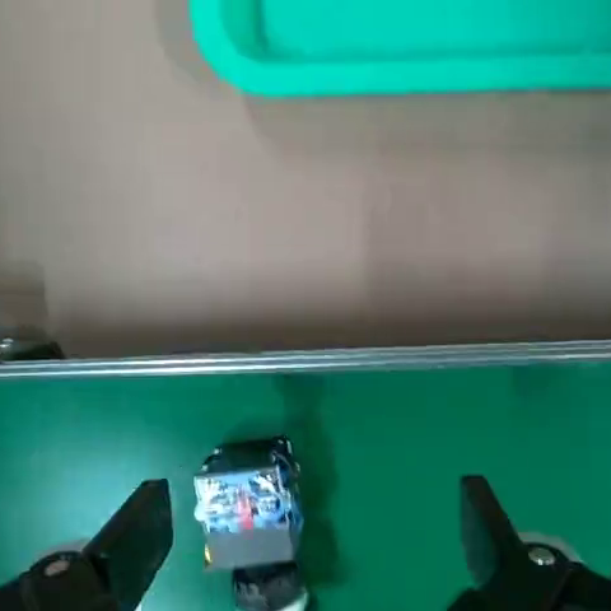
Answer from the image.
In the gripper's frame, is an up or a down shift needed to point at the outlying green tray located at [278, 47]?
up
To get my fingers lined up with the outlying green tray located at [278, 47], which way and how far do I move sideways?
left: 0.027 metres
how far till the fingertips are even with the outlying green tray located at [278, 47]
0.114 metres
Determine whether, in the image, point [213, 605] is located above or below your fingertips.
below
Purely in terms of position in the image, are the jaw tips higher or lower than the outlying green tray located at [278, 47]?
lower
